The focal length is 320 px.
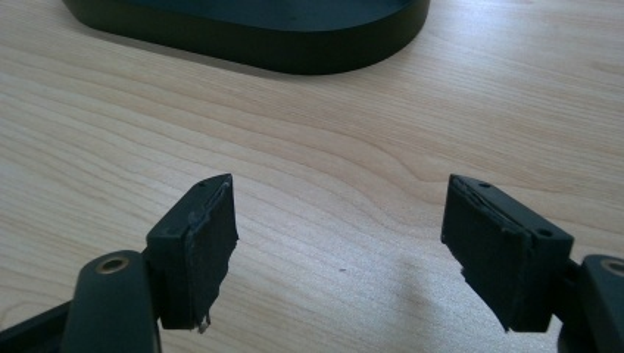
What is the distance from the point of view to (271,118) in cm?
17.8

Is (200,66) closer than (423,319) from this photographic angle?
No

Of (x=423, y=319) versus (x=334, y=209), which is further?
(x=334, y=209)

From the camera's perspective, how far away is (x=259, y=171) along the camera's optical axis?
0.16m

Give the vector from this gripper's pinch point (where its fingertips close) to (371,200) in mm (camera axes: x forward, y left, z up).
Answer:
(35, -19, -5)

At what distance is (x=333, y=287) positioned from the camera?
13.0 centimetres

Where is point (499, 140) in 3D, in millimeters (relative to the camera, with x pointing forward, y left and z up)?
(159, -94, 18)

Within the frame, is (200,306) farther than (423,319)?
No

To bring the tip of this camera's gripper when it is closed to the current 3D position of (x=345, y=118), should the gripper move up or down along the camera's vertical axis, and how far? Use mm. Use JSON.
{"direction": "up", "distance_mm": 38}

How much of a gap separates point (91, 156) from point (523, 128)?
0.750 feet

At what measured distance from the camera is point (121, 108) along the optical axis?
19.2cm

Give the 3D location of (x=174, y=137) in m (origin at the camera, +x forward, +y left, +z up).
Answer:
(0.177, 0.076, 0.021)

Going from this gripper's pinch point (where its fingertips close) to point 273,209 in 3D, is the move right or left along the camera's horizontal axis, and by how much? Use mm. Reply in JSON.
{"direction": "left", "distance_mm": 27}

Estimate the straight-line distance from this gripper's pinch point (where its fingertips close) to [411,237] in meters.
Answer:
0.05

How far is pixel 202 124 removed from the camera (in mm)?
180

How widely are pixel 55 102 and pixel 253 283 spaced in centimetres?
17.7

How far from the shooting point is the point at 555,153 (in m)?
0.15

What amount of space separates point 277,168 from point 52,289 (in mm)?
112

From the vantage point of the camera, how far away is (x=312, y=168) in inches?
6.27

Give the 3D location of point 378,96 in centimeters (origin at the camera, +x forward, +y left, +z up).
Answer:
(18.0, -3.8, 4.5)

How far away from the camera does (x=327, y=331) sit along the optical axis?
0.400 ft

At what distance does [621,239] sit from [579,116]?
0.214ft

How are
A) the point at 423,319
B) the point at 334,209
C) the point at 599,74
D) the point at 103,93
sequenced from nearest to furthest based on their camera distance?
the point at 423,319
the point at 334,209
the point at 599,74
the point at 103,93

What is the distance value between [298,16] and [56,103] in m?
0.16

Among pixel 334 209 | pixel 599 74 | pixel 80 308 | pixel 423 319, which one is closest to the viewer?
pixel 80 308

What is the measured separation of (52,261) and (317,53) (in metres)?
0.17

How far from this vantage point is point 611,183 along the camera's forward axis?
5.62 inches
